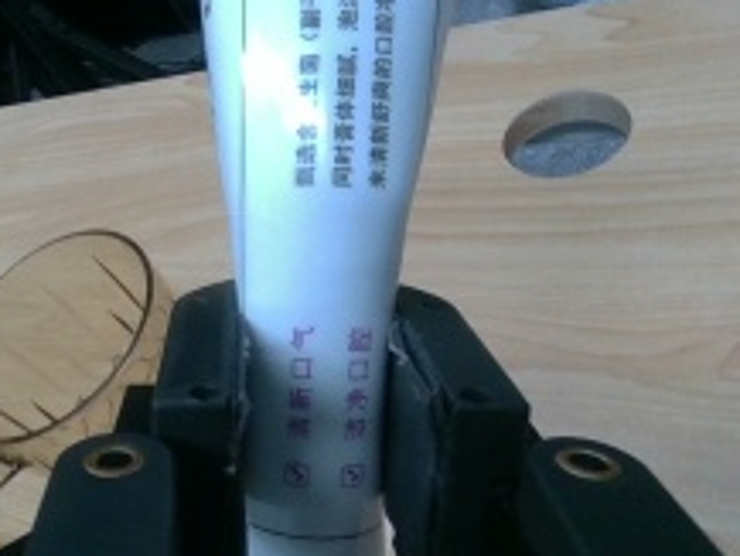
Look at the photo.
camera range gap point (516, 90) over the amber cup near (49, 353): 11cm
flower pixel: no flower in this image
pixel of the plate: no plate in this image
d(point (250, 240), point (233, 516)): 3cm
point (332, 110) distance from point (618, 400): 20cm
